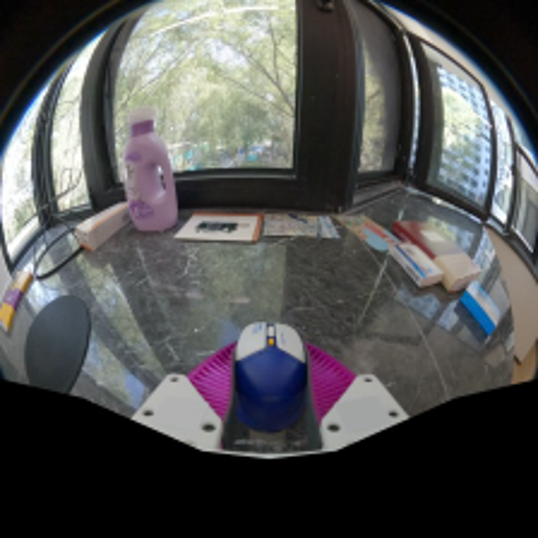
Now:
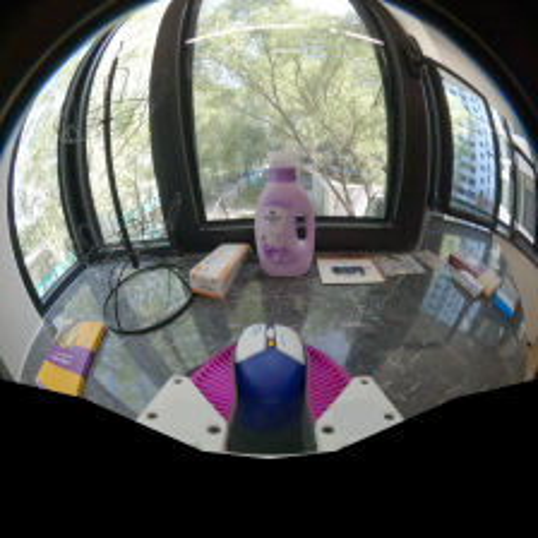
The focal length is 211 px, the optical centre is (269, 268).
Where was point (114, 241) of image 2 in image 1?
[62, 208]
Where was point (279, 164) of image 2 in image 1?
[136, 119]
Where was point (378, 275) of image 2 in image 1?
[251, 233]
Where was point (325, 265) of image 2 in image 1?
[195, 220]
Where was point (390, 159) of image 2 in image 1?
[295, 98]
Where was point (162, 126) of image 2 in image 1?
[86, 110]
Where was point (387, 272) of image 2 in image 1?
[269, 231]
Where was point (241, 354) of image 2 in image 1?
moved
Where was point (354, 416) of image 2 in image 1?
on the gripper
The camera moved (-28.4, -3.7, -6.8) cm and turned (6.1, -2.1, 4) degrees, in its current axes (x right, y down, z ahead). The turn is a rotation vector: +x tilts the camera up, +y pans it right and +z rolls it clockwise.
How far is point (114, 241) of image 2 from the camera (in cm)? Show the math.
In image 1: (62, 208)
Lens distortion: too large to triangulate
Depth by eye ≈ 63.9 cm
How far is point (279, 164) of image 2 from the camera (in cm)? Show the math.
In image 1: (136, 119)
Lens distortion: too large to triangulate
Depth by eye ≈ 35.9 cm
